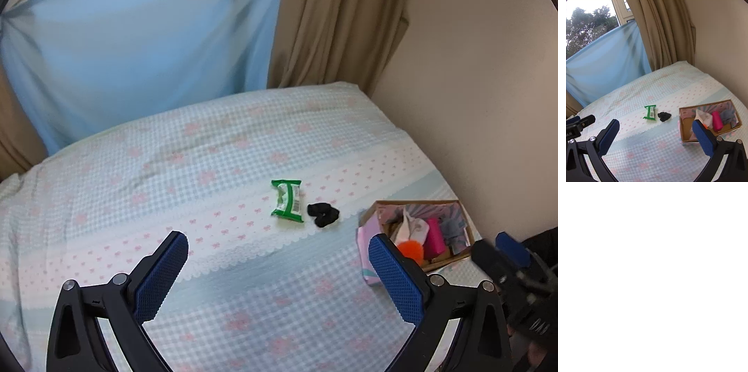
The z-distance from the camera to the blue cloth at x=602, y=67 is 82 cm.
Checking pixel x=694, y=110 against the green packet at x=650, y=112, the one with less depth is pixel x=694, y=110.
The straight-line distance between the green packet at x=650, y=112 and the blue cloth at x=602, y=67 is 79 cm.
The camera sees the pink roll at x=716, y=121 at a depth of 32 cm.
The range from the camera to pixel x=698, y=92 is 56 cm.
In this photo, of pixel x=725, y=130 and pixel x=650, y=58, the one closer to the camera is pixel x=725, y=130.
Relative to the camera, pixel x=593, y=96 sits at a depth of 95 cm.
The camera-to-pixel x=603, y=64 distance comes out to 81 cm.
